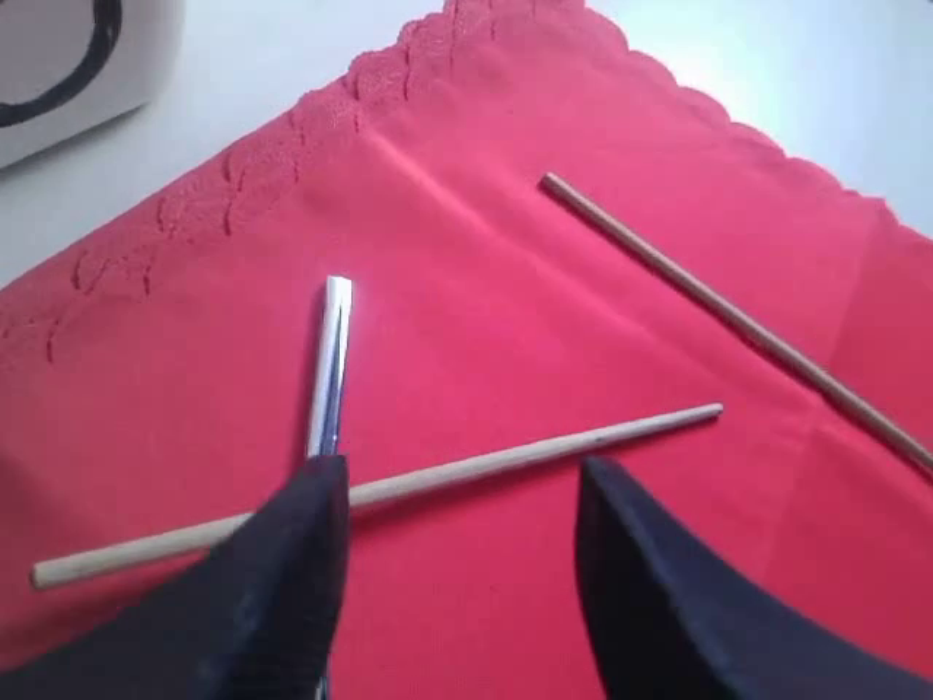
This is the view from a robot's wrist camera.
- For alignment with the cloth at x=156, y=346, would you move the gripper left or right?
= left
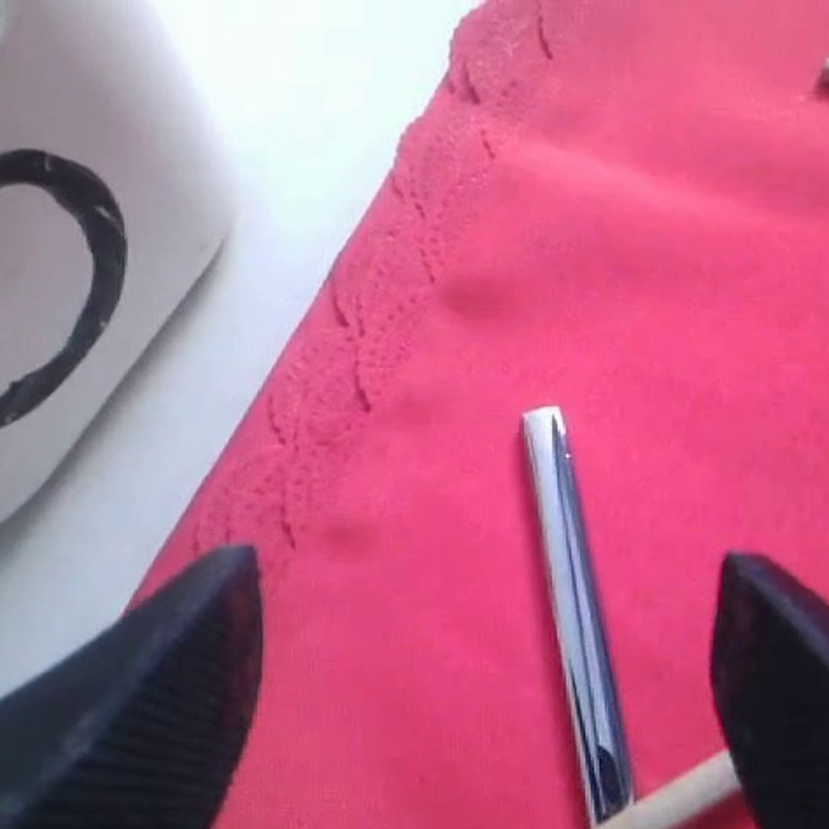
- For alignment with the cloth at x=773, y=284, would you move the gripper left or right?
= right
